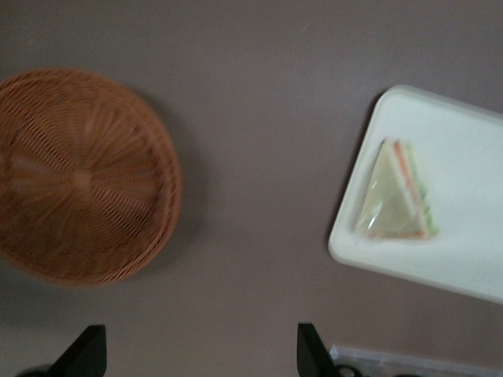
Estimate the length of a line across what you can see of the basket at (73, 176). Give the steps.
Actual span ≈ 27.8 cm
Opposite edges: (75, 70), (75, 283)
Span in the image = 283 - 70 = 213 px
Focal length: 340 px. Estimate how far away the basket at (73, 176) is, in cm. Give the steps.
Depth = focal length * actual span / span in the image = 340 * 27.8 / 213 = 44.4 cm
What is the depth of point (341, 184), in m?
0.50
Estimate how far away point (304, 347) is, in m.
0.13
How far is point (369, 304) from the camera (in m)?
0.54
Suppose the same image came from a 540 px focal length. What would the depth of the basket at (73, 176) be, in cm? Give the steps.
Depth = focal length * actual span / span in the image = 540 * 27.8 / 213 = 70.5 cm
